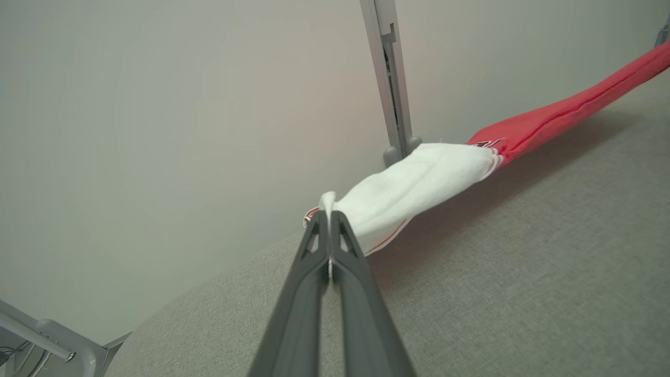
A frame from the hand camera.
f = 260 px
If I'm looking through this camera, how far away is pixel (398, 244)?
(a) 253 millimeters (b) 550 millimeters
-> a
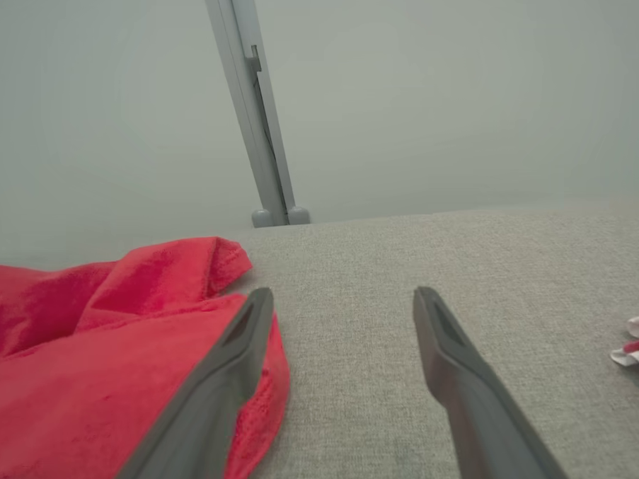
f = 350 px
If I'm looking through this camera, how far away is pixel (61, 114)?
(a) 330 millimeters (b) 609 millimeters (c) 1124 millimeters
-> b
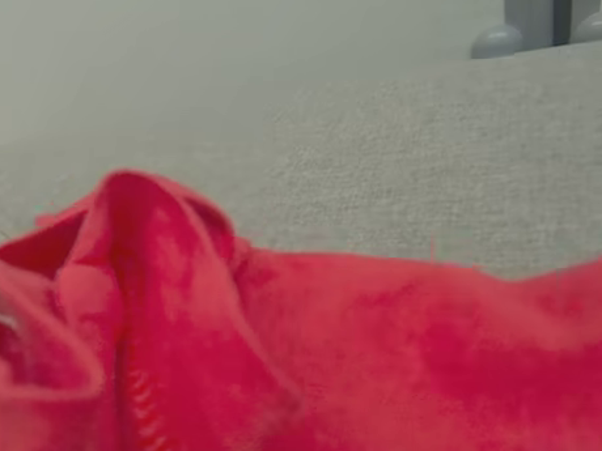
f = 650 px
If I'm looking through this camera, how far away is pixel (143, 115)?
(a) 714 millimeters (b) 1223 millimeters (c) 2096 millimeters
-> a
